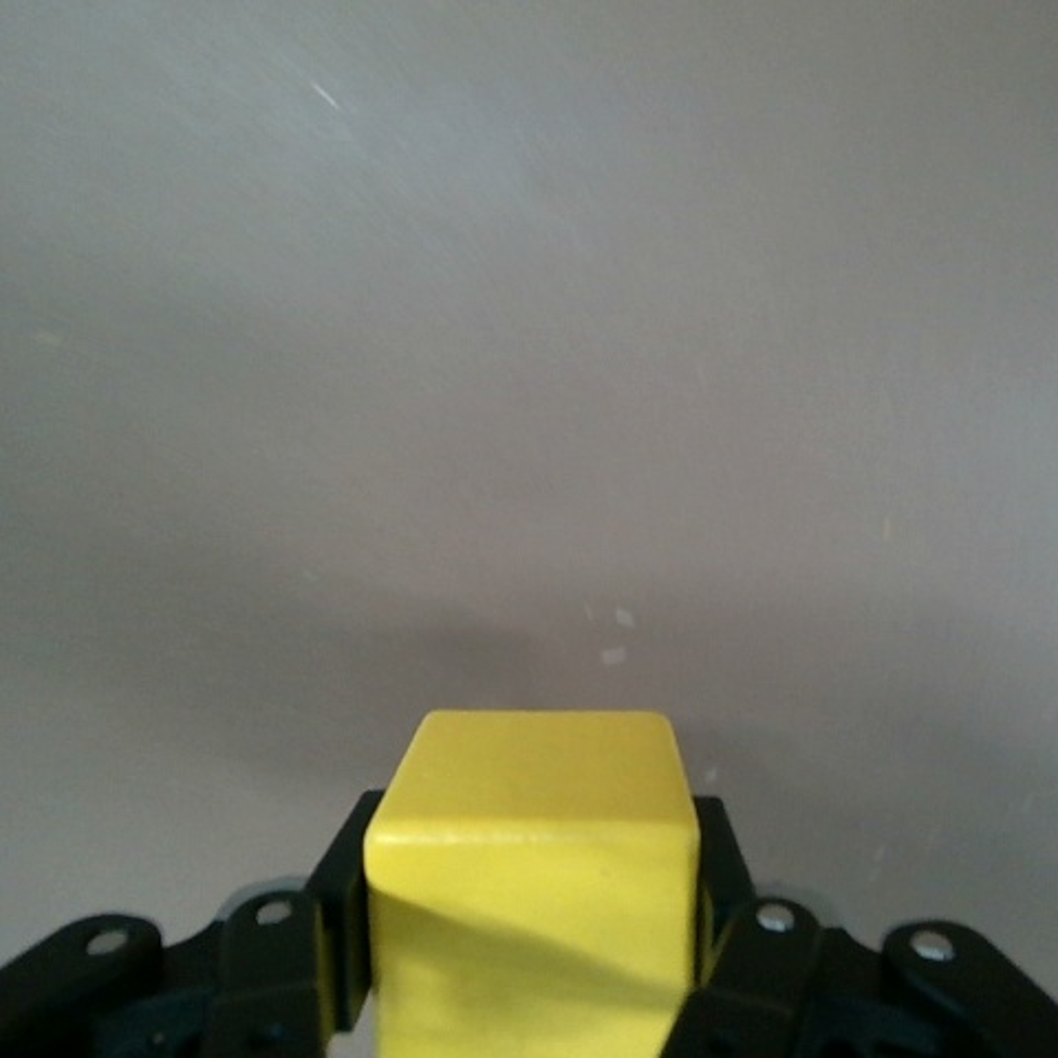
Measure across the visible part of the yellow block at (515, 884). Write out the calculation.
Physical span ≈ 5.0 cm
Endpoints: (369, 884), (695, 884)
Span in pixels = 695 - 369 = 326 px
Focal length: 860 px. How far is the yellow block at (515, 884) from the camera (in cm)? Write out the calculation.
Depth = focal length × physical span / span in pixels = 860 × 5.0 / 326 = 13.2 cm
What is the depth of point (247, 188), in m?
0.21
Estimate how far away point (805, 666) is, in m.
0.22
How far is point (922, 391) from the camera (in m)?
0.21
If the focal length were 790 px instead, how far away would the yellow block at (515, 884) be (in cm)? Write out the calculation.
Depth = focal length × physical span / span in pixels = 790 × 5.0 / 326 = 12.1 cm
